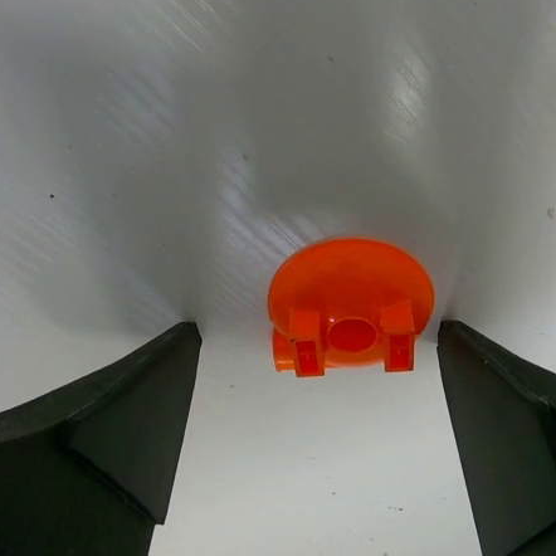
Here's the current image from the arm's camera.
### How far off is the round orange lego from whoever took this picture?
13.1cm.

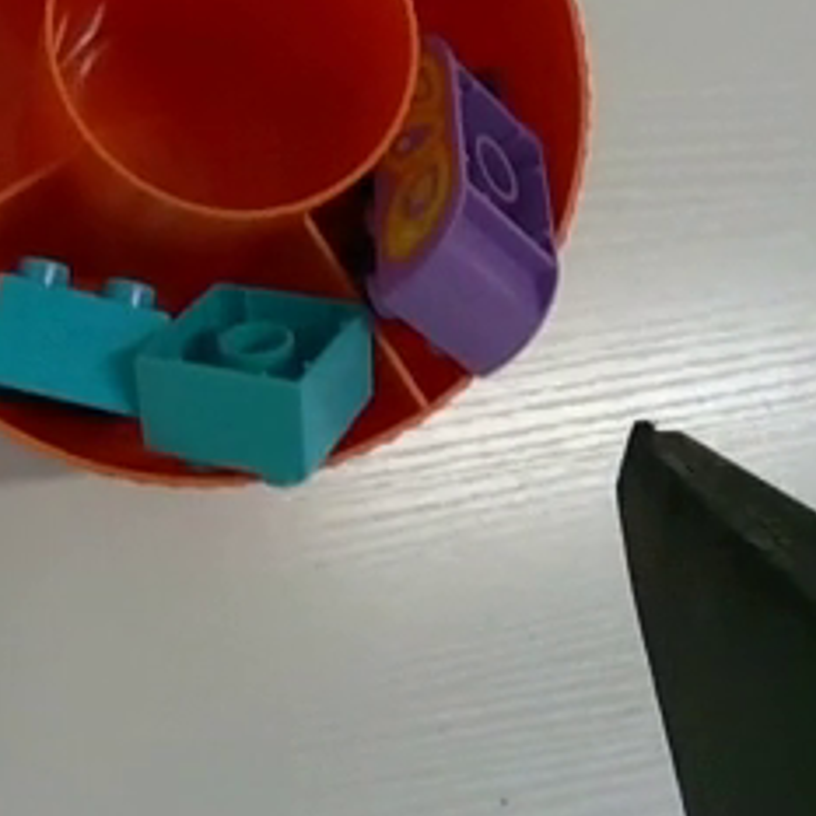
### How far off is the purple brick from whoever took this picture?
23.1cm.

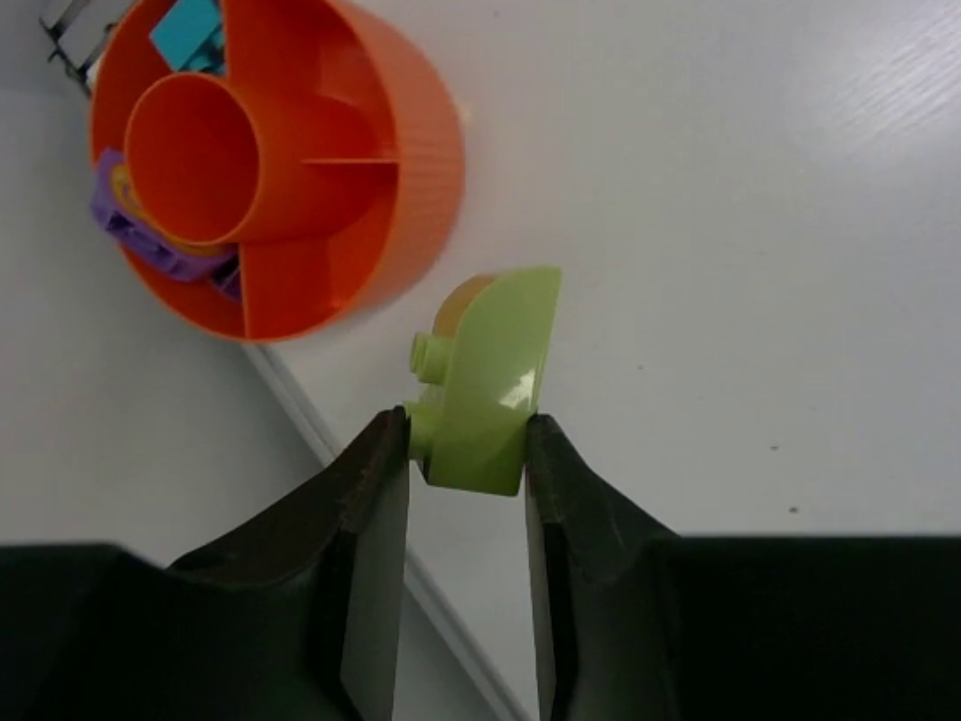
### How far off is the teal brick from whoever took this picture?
27.0cm.

